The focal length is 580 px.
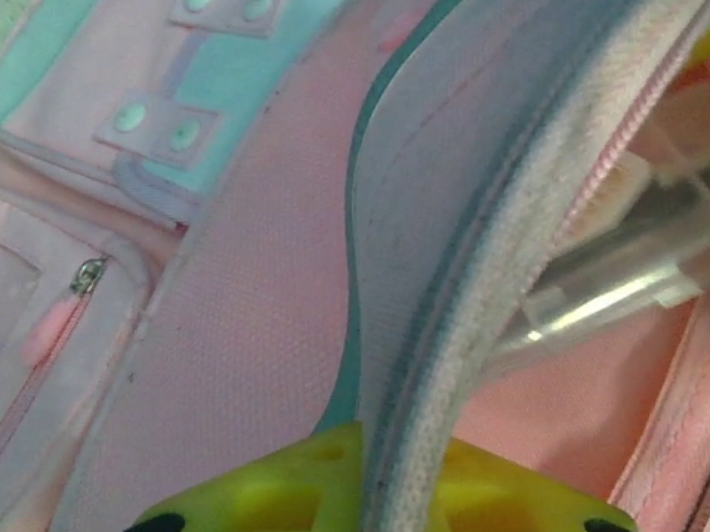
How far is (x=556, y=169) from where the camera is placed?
6.0 cm

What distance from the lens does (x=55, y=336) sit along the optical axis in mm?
200

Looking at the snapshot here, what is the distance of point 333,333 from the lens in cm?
15.4

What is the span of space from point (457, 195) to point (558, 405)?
8.7 centimetres

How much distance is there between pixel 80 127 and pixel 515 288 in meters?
0.22

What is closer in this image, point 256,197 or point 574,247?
point 574,247

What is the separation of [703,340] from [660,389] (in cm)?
1.5

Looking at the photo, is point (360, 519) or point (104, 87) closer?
point (360, 519)

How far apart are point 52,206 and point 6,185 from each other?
3.1 centimetres

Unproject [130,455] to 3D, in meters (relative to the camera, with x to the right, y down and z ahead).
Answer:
(-0.062, 0.053, 0.163)

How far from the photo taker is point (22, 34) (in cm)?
26.3

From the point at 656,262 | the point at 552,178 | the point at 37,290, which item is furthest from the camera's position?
the point at 37,290

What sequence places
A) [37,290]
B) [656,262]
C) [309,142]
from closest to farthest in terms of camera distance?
[656,262], [309,142], [37,290]

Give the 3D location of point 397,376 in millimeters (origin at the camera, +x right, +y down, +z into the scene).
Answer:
(5, 12, 64)

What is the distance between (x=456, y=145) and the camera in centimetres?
7.5

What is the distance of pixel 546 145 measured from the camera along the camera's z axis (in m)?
0.06

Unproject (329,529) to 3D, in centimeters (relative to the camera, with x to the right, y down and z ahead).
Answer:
(-0.3, 2.8, 6.2)

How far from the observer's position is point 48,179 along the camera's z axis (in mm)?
229

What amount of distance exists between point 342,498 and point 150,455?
0.11 meters

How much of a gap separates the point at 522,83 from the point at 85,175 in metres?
0.20

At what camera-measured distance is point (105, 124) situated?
22.6 centimetres

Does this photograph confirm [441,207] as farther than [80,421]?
No

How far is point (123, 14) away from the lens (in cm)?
24.9
